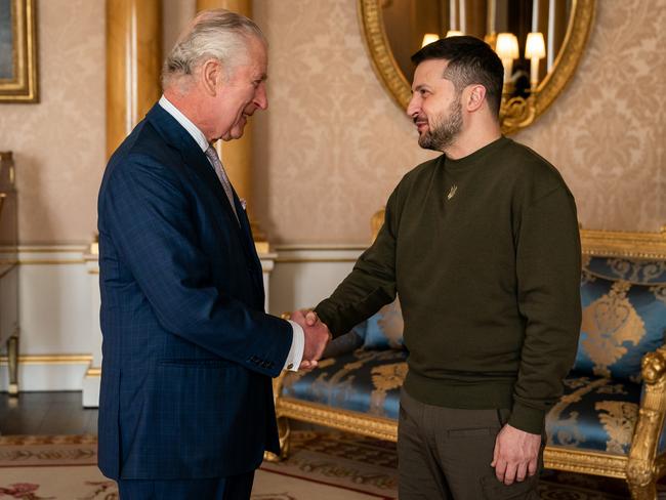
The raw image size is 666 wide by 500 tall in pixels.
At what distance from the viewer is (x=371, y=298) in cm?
264

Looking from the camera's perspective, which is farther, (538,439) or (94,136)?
(94,136)

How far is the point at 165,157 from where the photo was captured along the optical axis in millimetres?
2043

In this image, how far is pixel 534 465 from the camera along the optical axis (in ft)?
7.19

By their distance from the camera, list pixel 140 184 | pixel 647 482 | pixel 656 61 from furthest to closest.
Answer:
pixel 656 61 > pixel 647 482 > pixel 140 184

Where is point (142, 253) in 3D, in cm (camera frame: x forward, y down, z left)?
(198, 1, 38)

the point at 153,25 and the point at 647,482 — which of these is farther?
the point at 153,25

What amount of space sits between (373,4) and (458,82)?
3.18 metres

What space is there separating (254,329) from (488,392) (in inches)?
21.6

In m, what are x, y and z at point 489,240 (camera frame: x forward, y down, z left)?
(2.19, -0.02, -0.34)

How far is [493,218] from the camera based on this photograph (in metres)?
2.19

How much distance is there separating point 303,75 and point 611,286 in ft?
7.16

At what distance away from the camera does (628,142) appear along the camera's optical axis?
5.27m

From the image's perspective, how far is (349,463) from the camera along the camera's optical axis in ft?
14.4

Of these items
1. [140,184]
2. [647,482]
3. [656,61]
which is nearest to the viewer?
[140,184]

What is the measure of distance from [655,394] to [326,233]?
2431 mm

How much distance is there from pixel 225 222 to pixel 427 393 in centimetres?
62

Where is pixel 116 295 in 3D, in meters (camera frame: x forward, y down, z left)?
(2.07, 0.09, 0.45)

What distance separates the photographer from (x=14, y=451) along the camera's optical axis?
449 cm

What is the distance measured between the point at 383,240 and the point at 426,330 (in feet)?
1.24

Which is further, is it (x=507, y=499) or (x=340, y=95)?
(x=340, y=95)

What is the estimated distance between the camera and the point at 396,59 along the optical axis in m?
5.35

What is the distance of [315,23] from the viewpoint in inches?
214
